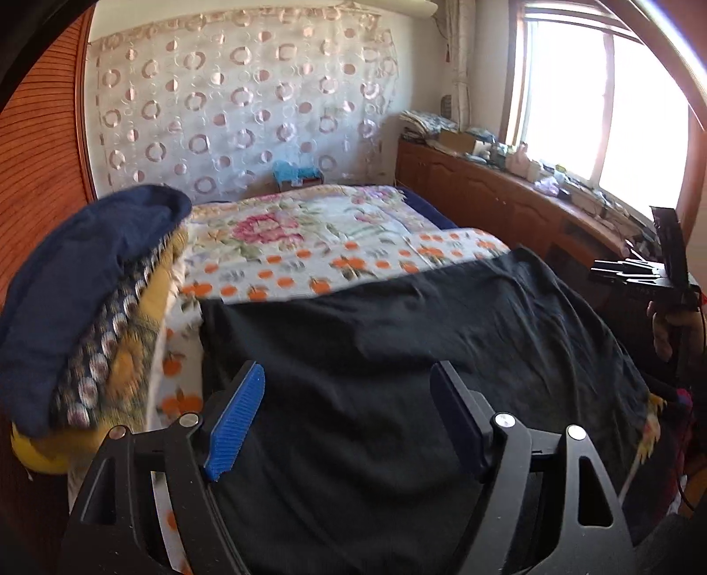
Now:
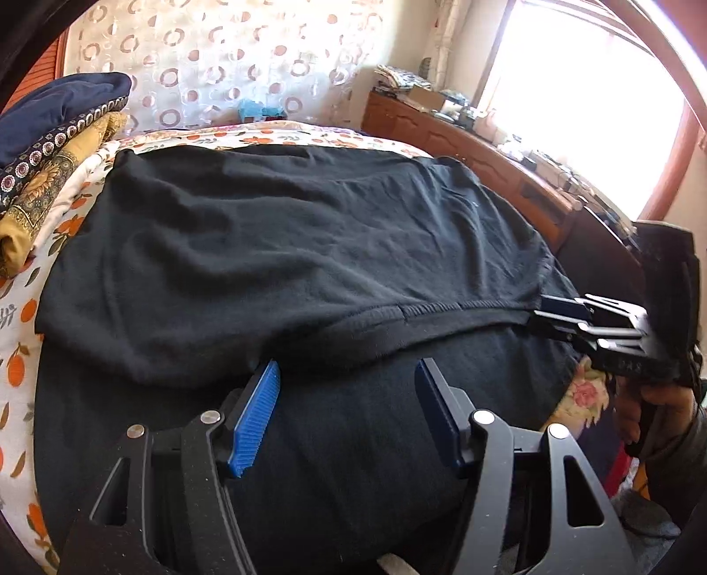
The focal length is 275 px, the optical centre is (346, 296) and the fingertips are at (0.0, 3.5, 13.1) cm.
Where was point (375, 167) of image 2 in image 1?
[477, 294]
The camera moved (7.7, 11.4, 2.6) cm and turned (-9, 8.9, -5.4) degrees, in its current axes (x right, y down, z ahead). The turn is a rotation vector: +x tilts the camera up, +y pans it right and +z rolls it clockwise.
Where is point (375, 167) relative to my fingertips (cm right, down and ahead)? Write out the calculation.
In image 1: (477, 294)
Lens distortion: too large to triangulate
Depth: about 27.7 cm
Right of the camera: about 3.1 cm
Down from the camera: about -14.1 cm
Offset = (right, down, depth) - fingertips = (3.1, -14.1, 27.7) - (0.0, 3.5, 13.1) = (3.1, -17.6, 14.6) cm
Between the fingers? no
